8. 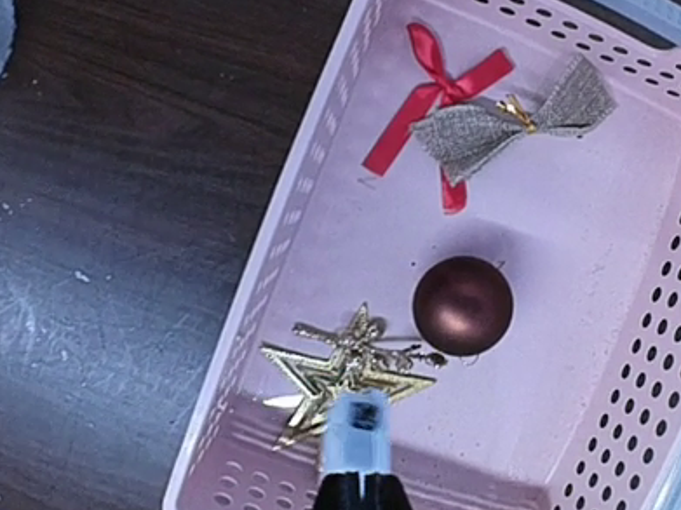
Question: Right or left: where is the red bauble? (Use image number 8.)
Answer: right

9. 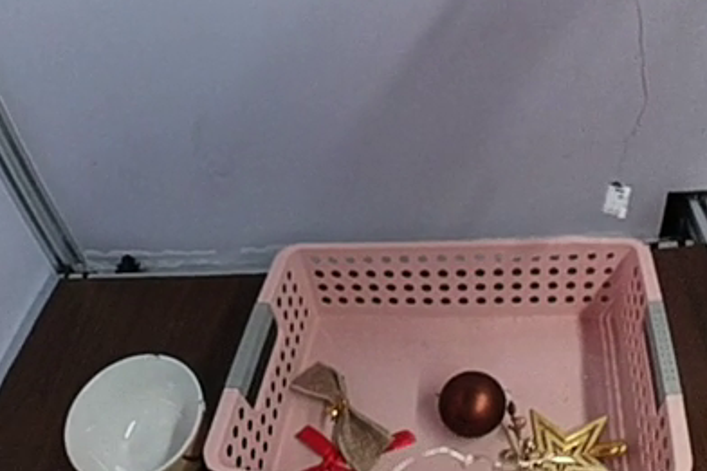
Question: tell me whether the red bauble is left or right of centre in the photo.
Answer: right

